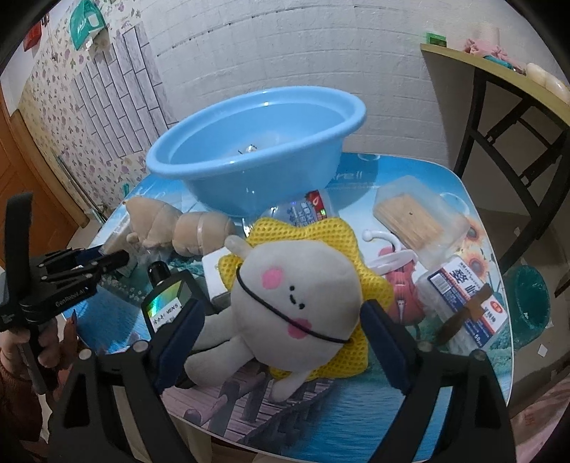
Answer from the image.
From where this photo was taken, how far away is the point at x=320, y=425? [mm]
It's roughly 103 millimetres from the lens.
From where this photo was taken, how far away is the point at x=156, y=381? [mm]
It's roughly 53 millimetres from the lens.
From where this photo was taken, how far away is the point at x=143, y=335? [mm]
It's roughly 163 millimetres from the lens.
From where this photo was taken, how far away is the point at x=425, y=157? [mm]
It's roughly 652 millimetres from the lens.
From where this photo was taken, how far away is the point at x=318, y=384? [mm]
It's roughly 123 millimetres from the lens.
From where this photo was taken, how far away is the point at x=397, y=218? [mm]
It's roughly 193 millimetres from the lens.
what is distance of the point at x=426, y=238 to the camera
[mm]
The depth is 173 millimetres.
